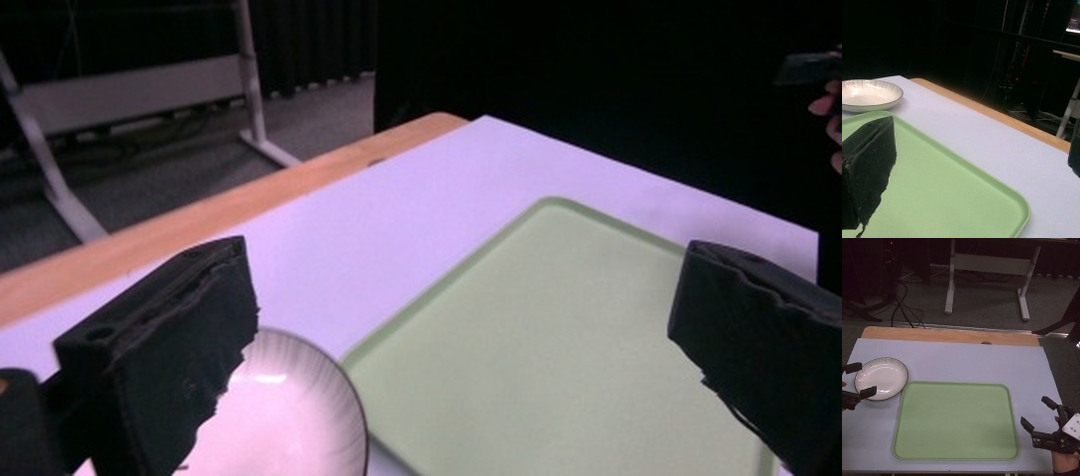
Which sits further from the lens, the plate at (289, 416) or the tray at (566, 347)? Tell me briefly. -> The tray is further away.
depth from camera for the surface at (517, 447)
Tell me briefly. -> Somewhere near 282 mm.
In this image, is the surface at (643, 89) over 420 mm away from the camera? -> Yes
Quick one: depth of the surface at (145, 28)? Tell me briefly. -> Roughly 1700 mm.
